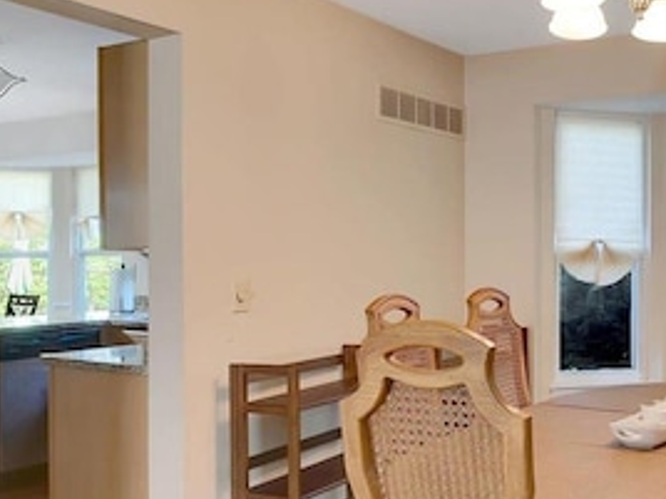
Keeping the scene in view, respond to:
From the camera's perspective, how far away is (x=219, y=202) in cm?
321

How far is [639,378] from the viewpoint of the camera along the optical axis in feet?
14.5

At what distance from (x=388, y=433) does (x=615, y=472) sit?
78 cm

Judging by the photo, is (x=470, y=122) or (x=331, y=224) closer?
(x=331, y=224)

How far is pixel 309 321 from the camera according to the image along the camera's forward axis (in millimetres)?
3578

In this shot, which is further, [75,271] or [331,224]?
[75,271]

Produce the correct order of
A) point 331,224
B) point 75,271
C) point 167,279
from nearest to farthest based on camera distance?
1. point 167,279
2. point 331,224
3. point 75,271

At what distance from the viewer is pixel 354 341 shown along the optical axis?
12.3 feet

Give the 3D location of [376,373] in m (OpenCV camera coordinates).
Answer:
(0.08, 0.22, 1.41)

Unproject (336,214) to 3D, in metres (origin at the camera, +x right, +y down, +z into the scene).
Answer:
(0.04, -0.16, 3.74)

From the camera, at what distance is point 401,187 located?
4.14 m

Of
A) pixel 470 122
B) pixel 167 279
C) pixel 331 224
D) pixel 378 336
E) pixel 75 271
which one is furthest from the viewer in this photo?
pixel 75 271

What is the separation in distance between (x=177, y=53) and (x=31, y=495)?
3116 millimetres

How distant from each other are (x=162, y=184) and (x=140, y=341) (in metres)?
2.36

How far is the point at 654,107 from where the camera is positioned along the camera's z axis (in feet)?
14.0

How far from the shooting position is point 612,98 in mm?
4113

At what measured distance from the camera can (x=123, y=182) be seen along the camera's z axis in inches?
131

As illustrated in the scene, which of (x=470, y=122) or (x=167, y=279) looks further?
(x=470, y=122)

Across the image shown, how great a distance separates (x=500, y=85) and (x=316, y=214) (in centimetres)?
154

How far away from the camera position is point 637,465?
192 centimetres

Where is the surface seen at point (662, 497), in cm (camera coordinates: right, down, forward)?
(73, 56, 164)

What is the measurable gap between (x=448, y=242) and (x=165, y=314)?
1870mm

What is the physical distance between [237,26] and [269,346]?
4.20ft
